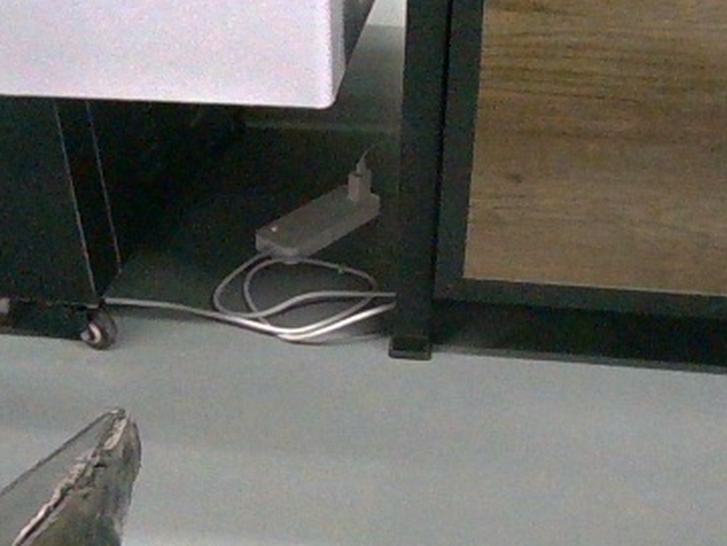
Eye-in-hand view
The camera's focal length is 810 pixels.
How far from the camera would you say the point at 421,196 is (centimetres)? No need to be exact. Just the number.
86
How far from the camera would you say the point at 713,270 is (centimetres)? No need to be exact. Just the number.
87
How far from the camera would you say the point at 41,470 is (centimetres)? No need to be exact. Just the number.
8
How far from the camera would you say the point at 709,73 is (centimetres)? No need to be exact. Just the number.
76
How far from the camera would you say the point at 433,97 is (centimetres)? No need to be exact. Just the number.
79
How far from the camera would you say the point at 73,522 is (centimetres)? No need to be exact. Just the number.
8
